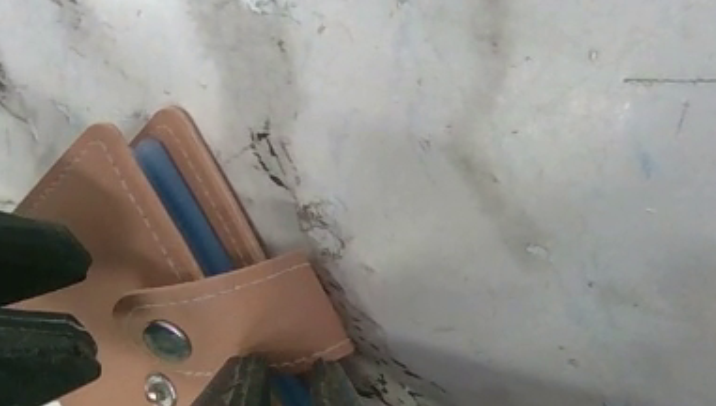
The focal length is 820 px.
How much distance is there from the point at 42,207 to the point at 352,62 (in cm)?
7.3

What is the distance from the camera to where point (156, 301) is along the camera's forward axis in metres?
0.15

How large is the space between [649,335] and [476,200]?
3.4 cm

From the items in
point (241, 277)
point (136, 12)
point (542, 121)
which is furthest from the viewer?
point (136, 12)

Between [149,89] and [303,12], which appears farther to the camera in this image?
[149,89]

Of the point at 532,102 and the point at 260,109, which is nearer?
the point at 532,102

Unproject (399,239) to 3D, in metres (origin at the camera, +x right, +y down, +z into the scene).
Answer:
(0.007, 0.007, 0.145)

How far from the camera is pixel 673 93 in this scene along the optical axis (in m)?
0.11

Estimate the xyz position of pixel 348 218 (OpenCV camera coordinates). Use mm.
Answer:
(-2, 3, 151)

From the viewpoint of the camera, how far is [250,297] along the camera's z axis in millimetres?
145

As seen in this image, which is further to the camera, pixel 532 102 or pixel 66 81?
pixel 66 81

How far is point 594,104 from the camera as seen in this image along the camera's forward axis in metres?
0.12

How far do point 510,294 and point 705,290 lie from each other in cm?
3.1

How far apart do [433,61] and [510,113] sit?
0.01 meters

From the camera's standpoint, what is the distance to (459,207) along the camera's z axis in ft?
0.45

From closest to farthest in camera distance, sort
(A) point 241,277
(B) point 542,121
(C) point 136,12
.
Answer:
(B) point 542,121, (A) point 241,277, (C) point 136,12

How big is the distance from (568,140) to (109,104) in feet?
0.34

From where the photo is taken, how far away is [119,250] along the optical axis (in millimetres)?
161

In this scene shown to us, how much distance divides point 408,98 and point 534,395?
0.05m

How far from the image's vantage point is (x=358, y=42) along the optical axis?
0.14m

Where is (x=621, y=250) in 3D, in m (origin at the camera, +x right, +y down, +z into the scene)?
(0.039, 0.007, 0.123)

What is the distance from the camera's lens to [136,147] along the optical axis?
0.16 metres

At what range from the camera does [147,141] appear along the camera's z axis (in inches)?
6.47
